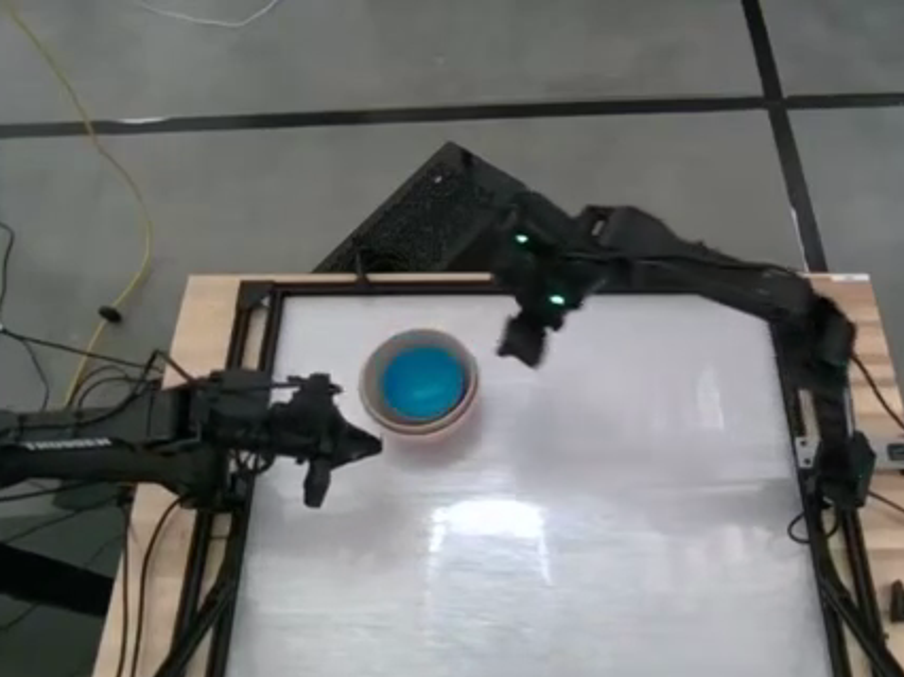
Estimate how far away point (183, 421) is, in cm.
77.4
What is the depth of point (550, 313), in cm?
82.8
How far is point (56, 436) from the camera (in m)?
0.75
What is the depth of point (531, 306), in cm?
83.5
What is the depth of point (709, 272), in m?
0.70
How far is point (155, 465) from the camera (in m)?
0.89
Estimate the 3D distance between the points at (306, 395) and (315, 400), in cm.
1.6
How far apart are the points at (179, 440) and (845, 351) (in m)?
0.74
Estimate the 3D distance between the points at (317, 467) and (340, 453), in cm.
7.8
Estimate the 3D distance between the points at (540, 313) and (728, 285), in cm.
23.3
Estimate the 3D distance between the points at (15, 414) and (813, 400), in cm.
91.8
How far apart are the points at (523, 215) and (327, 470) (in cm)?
37.1
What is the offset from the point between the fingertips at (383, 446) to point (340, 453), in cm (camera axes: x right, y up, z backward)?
-4.9, -0.5, 3.0
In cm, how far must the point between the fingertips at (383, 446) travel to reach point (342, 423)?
6.3
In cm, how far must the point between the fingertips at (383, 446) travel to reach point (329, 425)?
7.5
